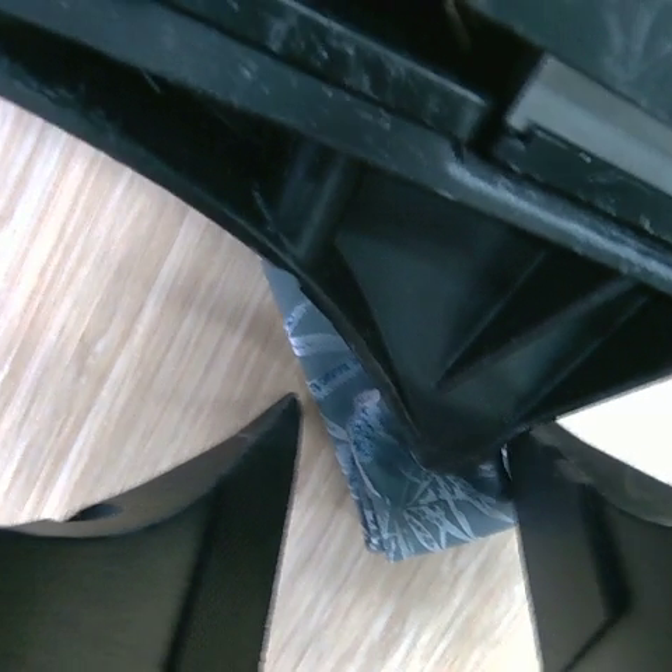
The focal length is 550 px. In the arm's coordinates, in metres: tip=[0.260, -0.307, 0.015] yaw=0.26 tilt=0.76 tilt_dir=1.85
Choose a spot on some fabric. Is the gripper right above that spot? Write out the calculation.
Fabric: pixel (415, 510)
Where the gripper would land: (406, 406)
Gap right in the picture ≈ 0.003 m
Gap up in the picture ≈ -0.025 m
Picture right, in the arm's axes = (cos(yaw), sin(yaw)) = (cos(0.26), sin(0.26)) = (0.966, 0.257)
Picture up, in the arm's axes = (-sin(yaw), cos(yaw)) = (-0.257, 0.966)
Move = gap right × picture right + gap up × picture up = 0.003 × (0.966, 0.257) + (-0.025) × (-0.257, 0.966) = (0.009, -0.023) m
New position = tip + move = (0.260, -0.307) + (0.009, -0.023) = (0.269, -0.330) m
Length of the move = √(0.009² + (-0.023)²) = 0.025 m
Lined up (within 0.02 m)? 0.025 ≥ 0.02, so no
